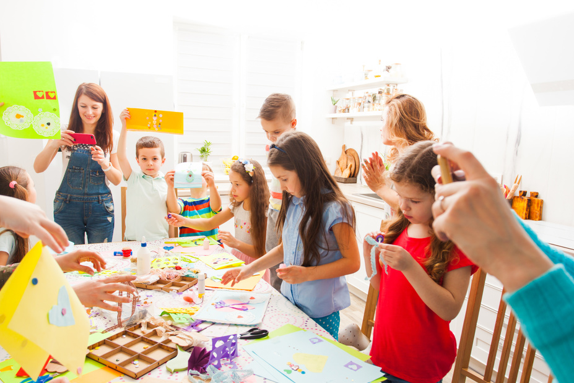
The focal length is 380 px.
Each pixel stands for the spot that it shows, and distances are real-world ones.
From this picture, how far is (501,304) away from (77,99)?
2456mm

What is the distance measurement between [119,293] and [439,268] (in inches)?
44.7

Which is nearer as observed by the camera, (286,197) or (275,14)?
(286,197)

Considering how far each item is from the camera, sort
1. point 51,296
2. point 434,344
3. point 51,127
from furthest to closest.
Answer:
point 51,127, point 434,344, point 51,296

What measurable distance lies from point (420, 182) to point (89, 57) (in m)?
3.26

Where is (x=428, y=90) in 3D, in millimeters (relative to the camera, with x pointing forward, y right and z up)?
(3163, 1166, 839)

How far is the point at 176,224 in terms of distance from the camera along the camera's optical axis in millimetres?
2181

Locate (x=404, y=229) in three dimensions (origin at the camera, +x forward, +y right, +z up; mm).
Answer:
(1390, 429, -138)

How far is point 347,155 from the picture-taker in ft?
14.0

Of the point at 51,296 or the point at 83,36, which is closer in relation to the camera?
the point at 51,296

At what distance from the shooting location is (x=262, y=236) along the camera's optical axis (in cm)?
223

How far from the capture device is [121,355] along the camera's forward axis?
105cm

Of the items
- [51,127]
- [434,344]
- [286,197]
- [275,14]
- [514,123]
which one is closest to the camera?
[434,344]

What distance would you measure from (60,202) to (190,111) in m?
1.99

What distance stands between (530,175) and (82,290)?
2540mm

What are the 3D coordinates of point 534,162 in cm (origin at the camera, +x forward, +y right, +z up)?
(239, 154, 18)

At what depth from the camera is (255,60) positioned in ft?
13.9

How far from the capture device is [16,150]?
312 cm

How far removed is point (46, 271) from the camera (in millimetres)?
635

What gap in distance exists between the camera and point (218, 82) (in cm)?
409

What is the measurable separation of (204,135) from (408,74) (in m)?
2.14

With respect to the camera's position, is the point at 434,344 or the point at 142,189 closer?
the point at 434,344

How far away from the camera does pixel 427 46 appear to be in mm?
3180
